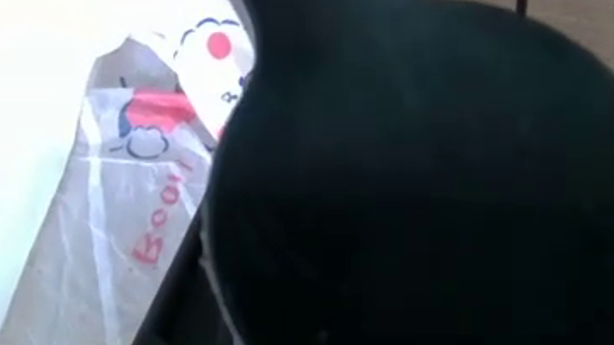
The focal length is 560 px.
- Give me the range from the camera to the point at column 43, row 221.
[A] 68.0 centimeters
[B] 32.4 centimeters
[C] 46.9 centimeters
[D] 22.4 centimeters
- B
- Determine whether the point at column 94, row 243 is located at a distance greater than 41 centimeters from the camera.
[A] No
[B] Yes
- A
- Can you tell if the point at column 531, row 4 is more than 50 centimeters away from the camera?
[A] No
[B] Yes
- A
